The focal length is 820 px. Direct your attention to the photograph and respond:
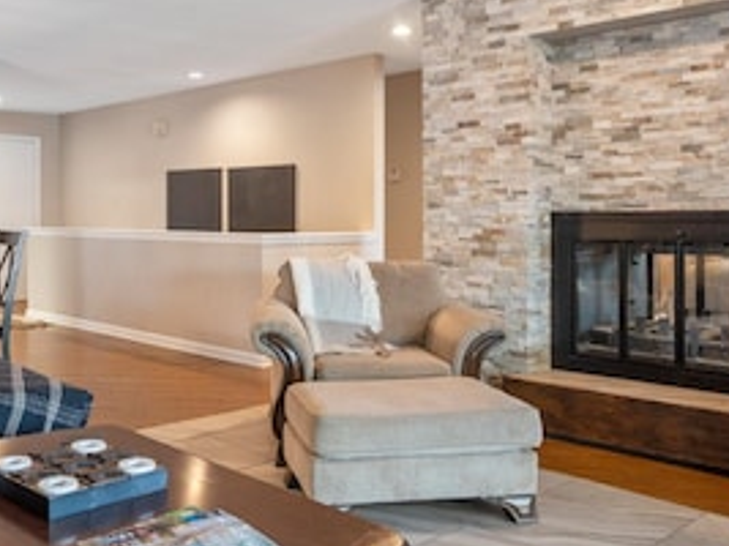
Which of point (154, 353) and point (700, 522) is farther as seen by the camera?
point (154, 353)

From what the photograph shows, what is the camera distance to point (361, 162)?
646 cm

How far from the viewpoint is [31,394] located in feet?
8.59

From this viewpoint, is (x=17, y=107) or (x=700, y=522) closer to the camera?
(x=700, y=522)

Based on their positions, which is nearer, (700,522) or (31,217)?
(700,522)

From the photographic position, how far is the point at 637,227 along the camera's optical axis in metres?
4.31

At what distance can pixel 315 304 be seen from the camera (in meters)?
3.79

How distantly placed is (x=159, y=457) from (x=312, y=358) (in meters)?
1.52

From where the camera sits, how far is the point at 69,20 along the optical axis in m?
4.97

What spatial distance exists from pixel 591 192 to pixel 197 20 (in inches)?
102

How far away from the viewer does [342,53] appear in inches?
249

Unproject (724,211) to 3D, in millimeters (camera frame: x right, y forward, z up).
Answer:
(1616, 4052, 298)

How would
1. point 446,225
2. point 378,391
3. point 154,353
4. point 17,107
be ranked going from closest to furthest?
point 378,391 < point 446,225 < point 154,353 < point 17,107

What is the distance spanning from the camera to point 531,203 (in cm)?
439

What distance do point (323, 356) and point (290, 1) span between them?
2264 millimetres

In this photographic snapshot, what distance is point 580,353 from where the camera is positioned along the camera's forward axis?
455 cm

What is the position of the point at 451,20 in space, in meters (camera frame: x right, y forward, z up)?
(0.47, 4.64, 1.43)

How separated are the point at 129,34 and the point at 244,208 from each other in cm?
227

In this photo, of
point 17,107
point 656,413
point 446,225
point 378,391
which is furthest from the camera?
point 17,107

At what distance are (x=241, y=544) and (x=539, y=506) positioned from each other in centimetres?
197

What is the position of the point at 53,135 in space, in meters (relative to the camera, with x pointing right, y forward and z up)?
(-3.72, 9.23, 1.64)

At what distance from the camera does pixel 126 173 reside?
8.48 metres

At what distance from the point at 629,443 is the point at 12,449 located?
9.52ft
